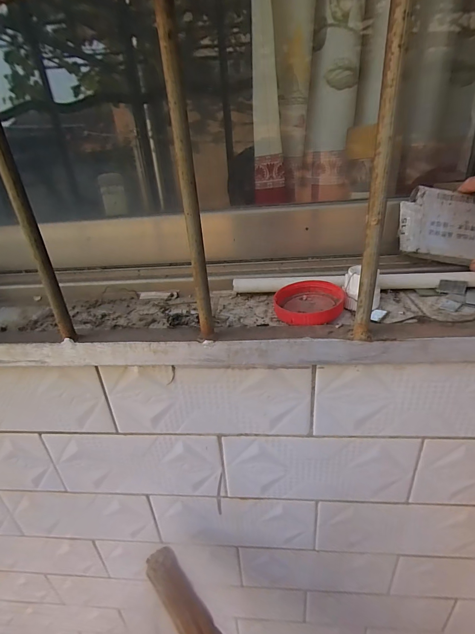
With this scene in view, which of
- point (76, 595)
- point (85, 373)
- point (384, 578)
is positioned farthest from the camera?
point (76, 595)

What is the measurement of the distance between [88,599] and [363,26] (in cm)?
93.0

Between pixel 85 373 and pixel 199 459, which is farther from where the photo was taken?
pixel 199 459

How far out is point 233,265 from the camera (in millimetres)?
379

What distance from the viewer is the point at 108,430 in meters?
0.336

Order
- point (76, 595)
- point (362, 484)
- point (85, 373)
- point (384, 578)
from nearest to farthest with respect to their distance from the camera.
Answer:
point (85, 373), point (362, 484), point (384, 578), point (76, 595)

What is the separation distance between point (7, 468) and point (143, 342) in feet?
0.898

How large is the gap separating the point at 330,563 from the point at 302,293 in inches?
14.46

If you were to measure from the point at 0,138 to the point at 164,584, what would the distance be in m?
0.447

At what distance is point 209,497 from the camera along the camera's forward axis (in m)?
0.373

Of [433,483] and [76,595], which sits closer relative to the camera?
[433,483]

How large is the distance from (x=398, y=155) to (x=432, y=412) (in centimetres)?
37.8

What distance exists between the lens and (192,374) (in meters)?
0.296

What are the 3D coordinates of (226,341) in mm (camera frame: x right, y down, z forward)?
(-10, 21, 271)

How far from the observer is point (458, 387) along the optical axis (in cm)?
27.7

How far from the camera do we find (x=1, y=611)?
562mm

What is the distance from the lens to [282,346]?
26.8 cm

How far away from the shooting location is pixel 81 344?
28.7 cm

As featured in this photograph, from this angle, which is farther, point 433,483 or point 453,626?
point 453,626

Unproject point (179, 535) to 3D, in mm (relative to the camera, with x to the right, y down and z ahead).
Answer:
(-74, 279, 401)

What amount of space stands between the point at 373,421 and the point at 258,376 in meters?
0.120

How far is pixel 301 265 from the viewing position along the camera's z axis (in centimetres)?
36.5

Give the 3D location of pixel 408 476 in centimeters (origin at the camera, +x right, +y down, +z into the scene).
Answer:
(17.9, 16.7, 33.0)
